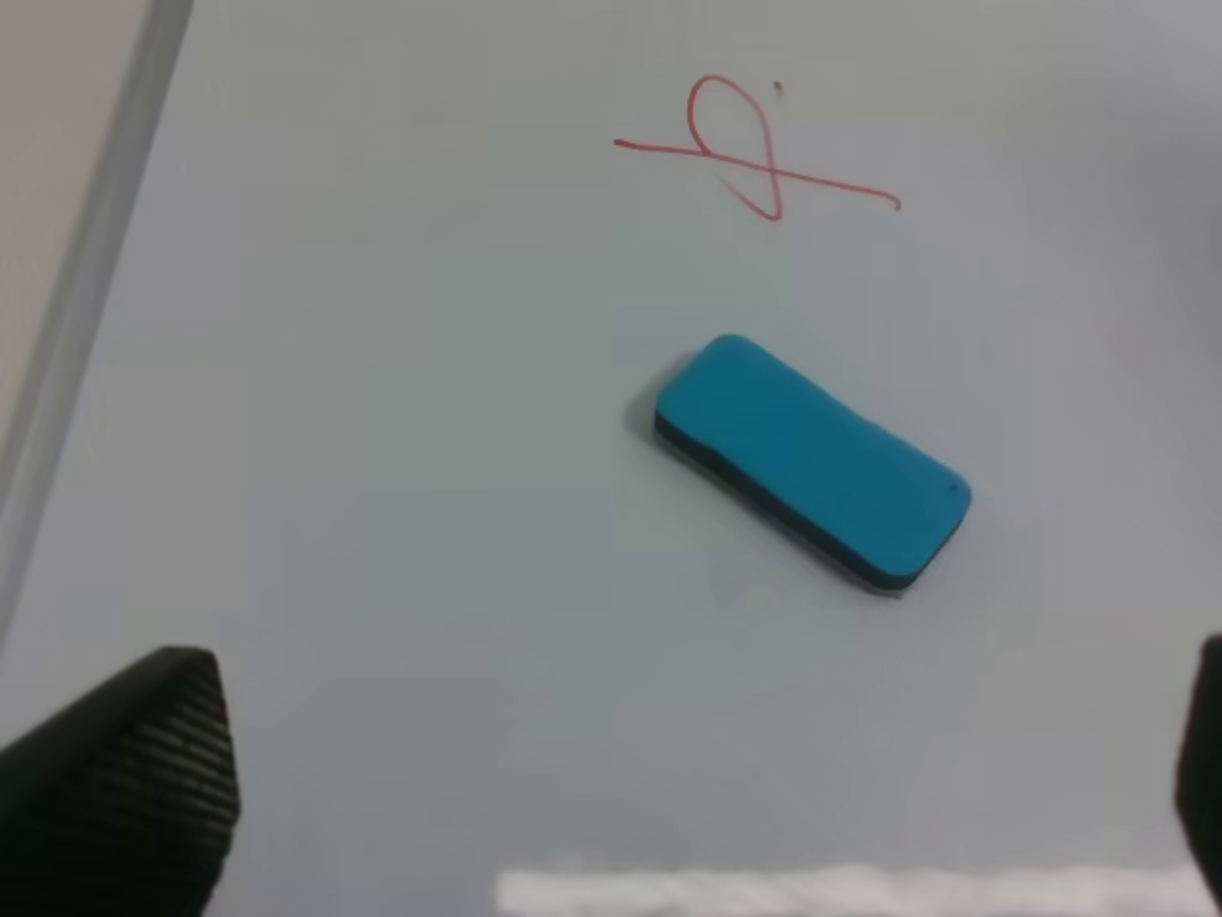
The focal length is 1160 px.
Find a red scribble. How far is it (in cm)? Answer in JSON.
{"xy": [701, 151], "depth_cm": 47.6}
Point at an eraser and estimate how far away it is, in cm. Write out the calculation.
Location: (860, 491)
Endpoints: (683, 370), (939, 547)
Span in the image = √((939 - 683)² + (547 - 370)²) = 311 px
Real span ≈ 10.7 cm
Depth = focal length · real span / span in the image = 1160 · 10.7 / 311 = 39.9 cm
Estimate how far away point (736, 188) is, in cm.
46.9
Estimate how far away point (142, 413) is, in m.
0.417
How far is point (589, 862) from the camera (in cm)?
35.8
